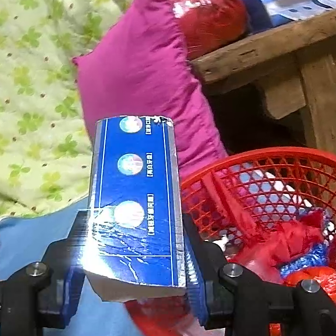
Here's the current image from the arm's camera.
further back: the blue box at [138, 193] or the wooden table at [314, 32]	The wooden table
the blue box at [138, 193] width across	3.8 centimetres
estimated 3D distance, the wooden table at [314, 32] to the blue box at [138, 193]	44.4 centimetres
